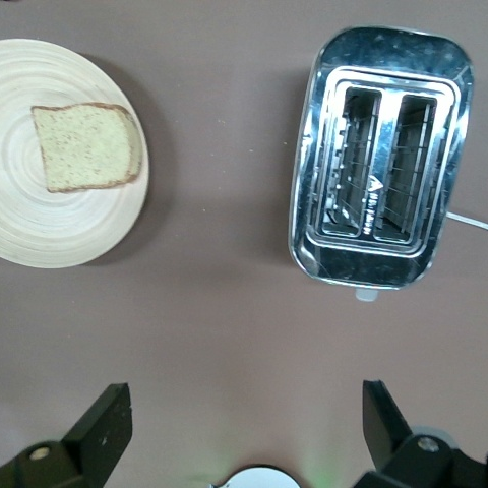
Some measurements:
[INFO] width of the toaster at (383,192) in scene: 15.6 centimeters
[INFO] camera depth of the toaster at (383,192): 38.5 centimeters
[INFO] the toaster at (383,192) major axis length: 24.4 centimeters
